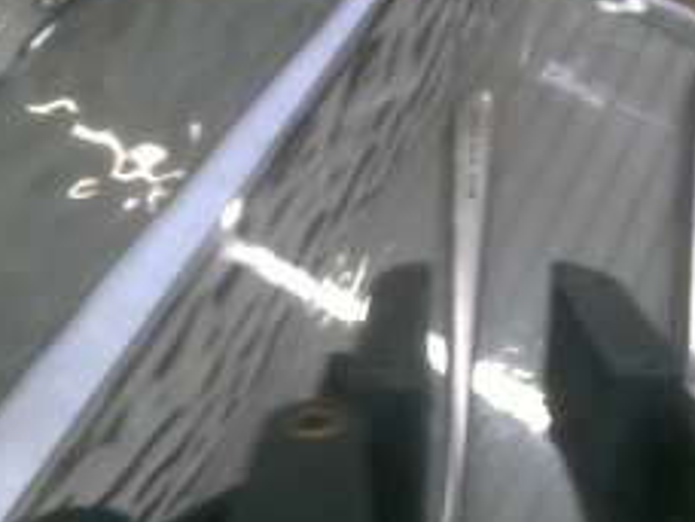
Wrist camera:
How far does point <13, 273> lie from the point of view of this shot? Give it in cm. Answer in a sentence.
The z-distance from the camera to point <13, 273> is 15.9 cm.

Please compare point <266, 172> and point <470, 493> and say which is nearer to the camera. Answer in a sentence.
Measured from the camera, the closer of point <266, 172> and point <470, 493> is point <266, 172>.

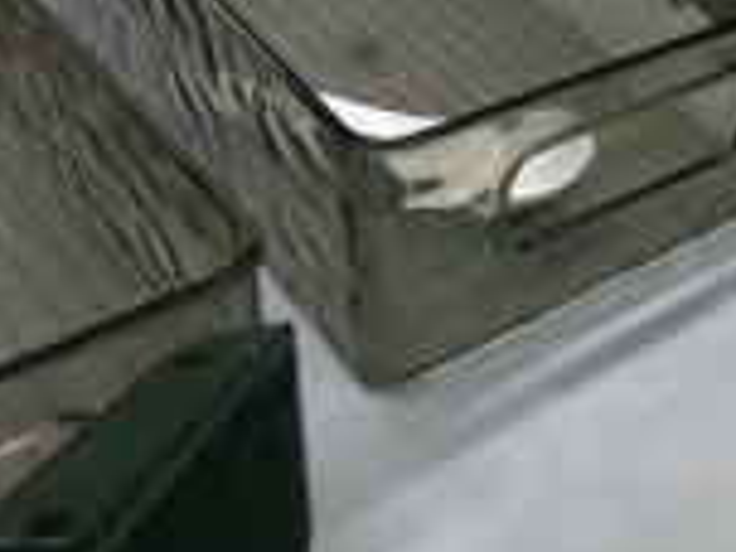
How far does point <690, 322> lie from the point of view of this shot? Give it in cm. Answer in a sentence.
The z-distance from the camera to point <690, 322> is 27.4 cm.

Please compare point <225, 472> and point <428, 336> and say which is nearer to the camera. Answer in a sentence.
Measured from the camera, the closer of point <225, 472> and point <428, 336> is point <225, 472>.

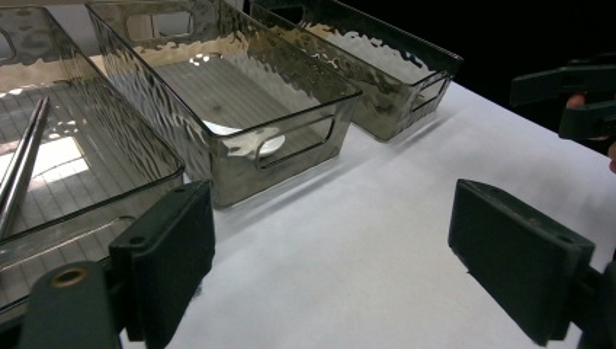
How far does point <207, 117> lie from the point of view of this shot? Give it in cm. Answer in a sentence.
The z-distance from the camera to point <207, 117> is 33.9 cm.

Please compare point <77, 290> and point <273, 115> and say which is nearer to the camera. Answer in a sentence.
Measured from the camera, the closer of point <77, 290> and point <273, 115> is point <77, 290>.

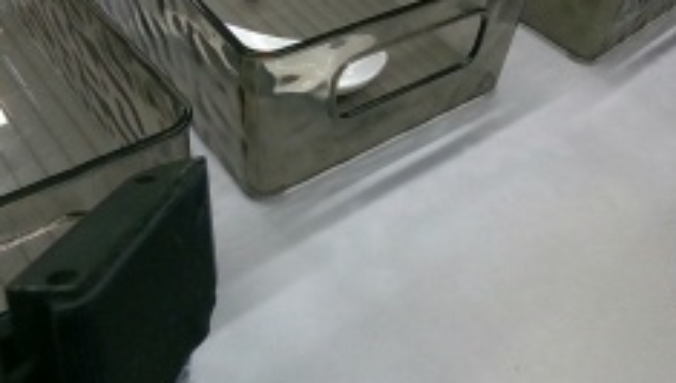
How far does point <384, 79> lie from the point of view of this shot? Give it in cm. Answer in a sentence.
The z-distance from the camera to point <384, 79> is 31.5 cm.

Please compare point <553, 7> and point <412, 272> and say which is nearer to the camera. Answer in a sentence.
Measured from the camera, the closer of point <553, 7> and point <412, 272> is point <412, 272>.

